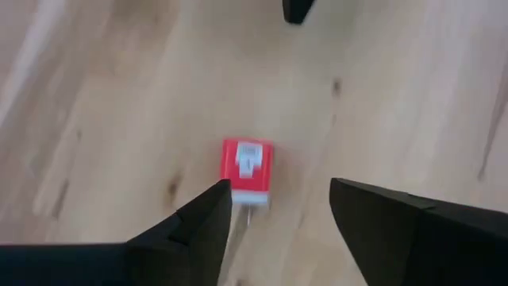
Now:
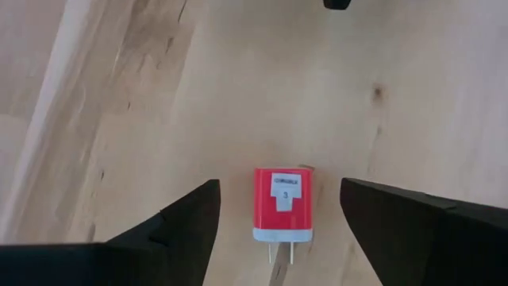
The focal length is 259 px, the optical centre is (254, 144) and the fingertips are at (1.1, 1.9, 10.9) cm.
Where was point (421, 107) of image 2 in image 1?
[370, 101]
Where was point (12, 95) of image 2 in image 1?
out of view
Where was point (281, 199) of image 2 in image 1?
[244, 166]
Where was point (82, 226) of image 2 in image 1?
[55, 181]
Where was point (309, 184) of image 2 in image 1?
[269, 155]
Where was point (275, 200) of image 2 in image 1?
[239, 166]
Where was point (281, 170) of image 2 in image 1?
[246, 141]
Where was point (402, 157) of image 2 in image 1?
[350, 141]
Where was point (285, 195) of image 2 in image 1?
[247, 162]
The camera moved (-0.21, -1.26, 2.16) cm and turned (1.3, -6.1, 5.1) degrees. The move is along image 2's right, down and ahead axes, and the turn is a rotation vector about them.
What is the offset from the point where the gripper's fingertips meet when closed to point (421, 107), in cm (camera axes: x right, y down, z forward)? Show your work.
Match in image 1: (370, 101)
Lens distortion: small
Corrected for the turn = (370, 101) rotated by (-1.3, 6.1, -5.1) degrees = (400, 93)
Shift in x = 400 - 421 = -21 px
Pixels from centre = 400 - 254 = 146 px
Depth = (focal length * move right - pixels from centre * move ahead) / shift = (259 * (-0.21) - 146 * 2.16) / (-21) = (-54.39 - 315.36) / (-21) = -369.75 / (-21) = 17.6 cm
Right of the camera ≈ 11.5 cm
Down from the camera ≈ -2.6 cm
From the fingertips = (right, down, depth) - fingertips = (11.5, -2.6, 17.6) - (1.1, 1.9, 10.9) = (10.4, -4.5, 6.7) cm
Would the fingertips close on that exact spot? no
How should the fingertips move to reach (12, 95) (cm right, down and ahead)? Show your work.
Match in image 1: out of view, so can't triangulate
Estimated depth ≈ 16.8 cm
Right of the camera ≈ -15.9 cm
Down from the camera ≈ -3.2 cm
From the fingertips = (right, down, depth) - fingertips = (-15.9, -3.2, 16.8) - (1.1, 1.9, 10.9) = (-17.0, -5.1, 5.9) cm
Would the fingertips close on that exact spot? no
